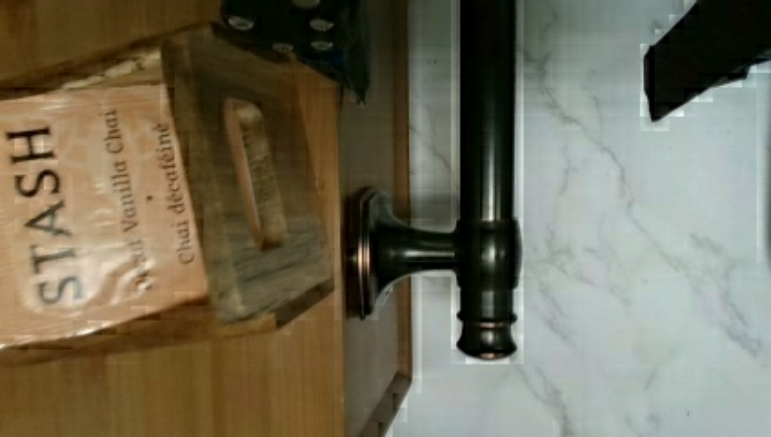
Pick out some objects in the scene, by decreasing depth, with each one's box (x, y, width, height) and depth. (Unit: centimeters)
1. small wooden crate: [0, 25, 335, 339]; 15.5 cm
2. orange tea packet: [0, 86, 207, 262]; 15.3 cm

